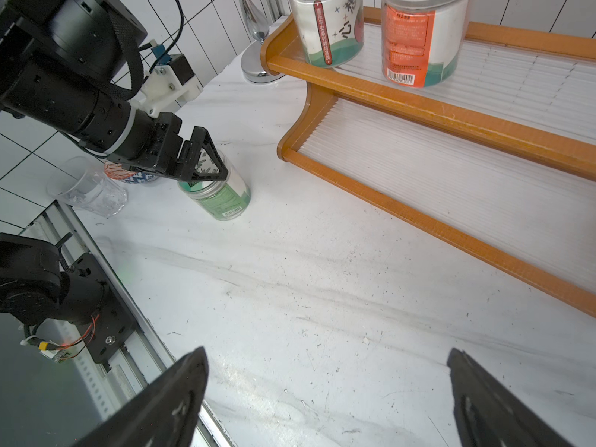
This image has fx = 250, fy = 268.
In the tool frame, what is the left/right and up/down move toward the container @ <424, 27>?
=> 8.5 cm right, 13.5 cm up.
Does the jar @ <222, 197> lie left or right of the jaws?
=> Left.
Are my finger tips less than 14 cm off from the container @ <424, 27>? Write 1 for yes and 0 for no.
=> 0
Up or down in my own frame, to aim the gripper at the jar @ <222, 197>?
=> Down.
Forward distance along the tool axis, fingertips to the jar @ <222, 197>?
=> 30.7 cm.
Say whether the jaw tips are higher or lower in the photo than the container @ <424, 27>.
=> Lower.
